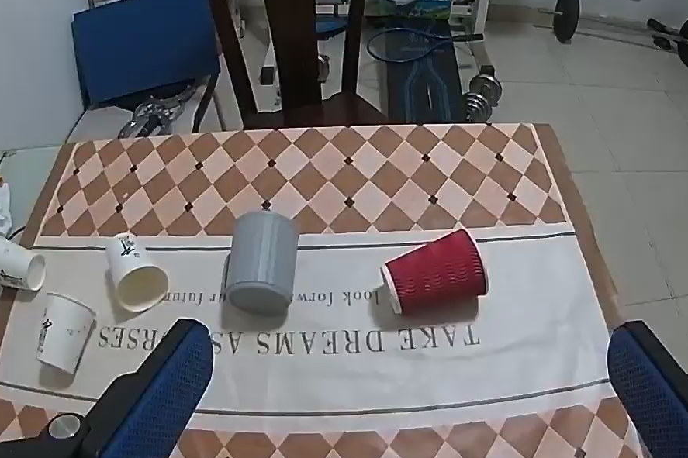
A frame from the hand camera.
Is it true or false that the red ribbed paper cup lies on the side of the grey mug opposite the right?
false
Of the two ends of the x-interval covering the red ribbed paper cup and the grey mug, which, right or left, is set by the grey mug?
left
